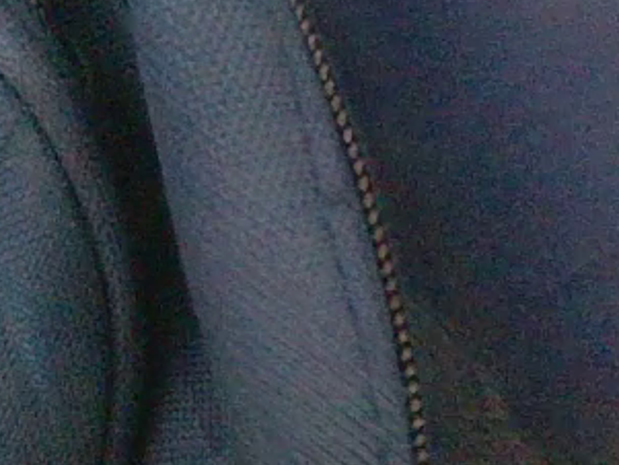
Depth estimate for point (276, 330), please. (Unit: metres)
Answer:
0.072 m
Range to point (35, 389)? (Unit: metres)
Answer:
0.090 m
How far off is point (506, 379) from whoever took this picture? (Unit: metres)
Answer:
0.092 m
